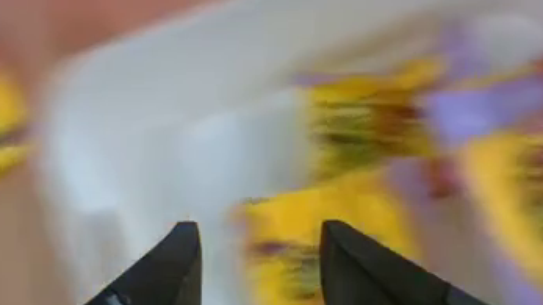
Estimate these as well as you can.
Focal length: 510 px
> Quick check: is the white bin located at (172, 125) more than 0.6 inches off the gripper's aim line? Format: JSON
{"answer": true}
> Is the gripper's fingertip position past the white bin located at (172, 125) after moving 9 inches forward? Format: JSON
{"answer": true}
